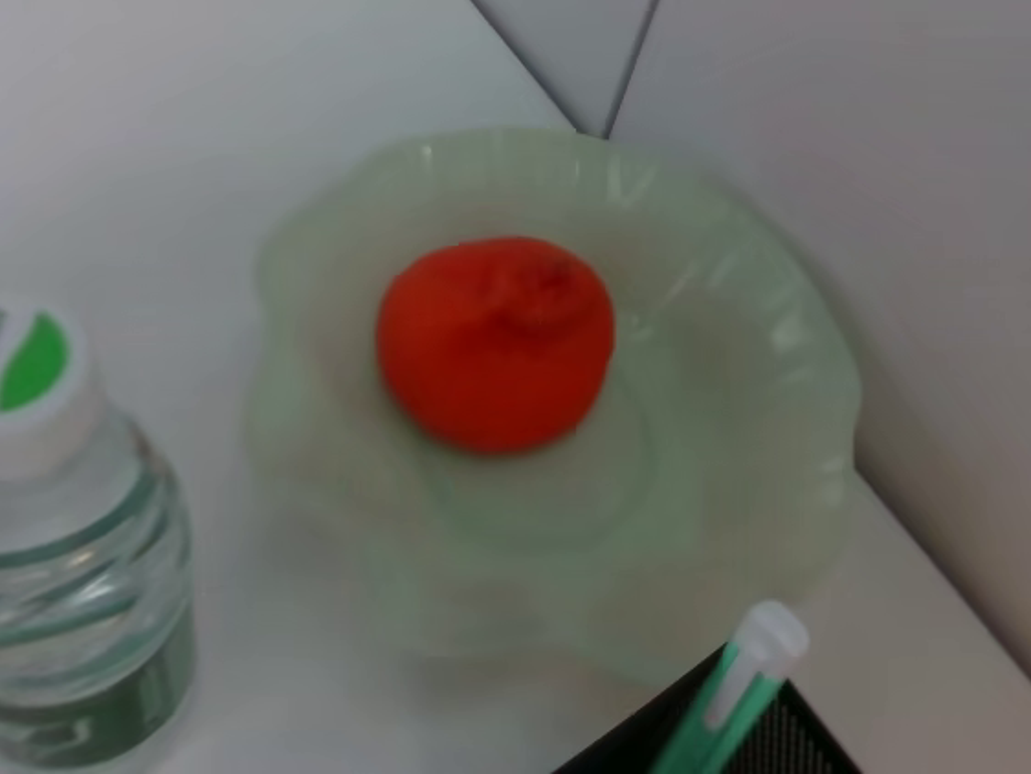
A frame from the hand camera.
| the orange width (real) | 8 centimeters |
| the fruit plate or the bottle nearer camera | the bottle |
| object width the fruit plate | 21 centimeters |
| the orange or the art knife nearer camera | the art knife |
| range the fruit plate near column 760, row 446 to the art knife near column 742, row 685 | 16 centimeters |
